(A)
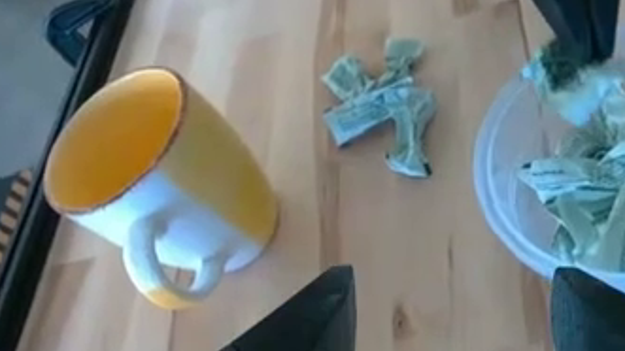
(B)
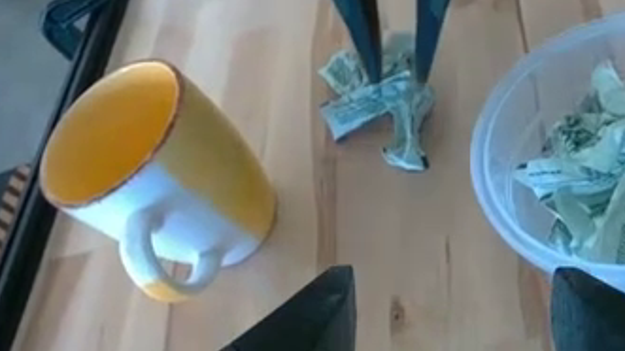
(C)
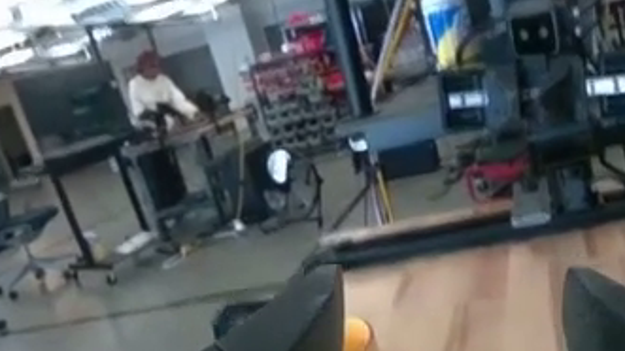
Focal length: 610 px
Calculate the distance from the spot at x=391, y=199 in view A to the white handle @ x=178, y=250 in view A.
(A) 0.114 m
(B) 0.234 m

A

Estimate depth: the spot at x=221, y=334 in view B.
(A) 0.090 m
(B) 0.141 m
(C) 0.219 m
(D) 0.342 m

D

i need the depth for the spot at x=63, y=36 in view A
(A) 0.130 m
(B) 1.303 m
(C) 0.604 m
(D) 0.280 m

C

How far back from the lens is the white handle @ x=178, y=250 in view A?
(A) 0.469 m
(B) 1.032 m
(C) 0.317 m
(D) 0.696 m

C

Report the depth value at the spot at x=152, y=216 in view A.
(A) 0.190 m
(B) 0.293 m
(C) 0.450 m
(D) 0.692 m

B

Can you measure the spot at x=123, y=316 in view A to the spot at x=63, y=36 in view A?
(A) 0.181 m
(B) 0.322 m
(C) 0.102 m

B

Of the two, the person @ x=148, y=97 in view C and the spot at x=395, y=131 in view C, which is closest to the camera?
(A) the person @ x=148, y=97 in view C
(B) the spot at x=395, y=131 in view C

B

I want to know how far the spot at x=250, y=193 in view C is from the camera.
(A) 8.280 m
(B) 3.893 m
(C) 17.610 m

B

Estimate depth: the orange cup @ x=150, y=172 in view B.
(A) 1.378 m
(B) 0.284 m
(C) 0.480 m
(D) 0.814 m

B

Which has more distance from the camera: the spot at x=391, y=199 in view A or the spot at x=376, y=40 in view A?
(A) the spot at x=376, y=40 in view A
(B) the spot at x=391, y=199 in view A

A

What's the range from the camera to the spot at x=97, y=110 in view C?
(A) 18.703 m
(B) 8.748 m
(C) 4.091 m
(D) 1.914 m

C

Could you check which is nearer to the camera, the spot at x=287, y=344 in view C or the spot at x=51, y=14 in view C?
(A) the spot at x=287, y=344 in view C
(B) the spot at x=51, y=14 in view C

A

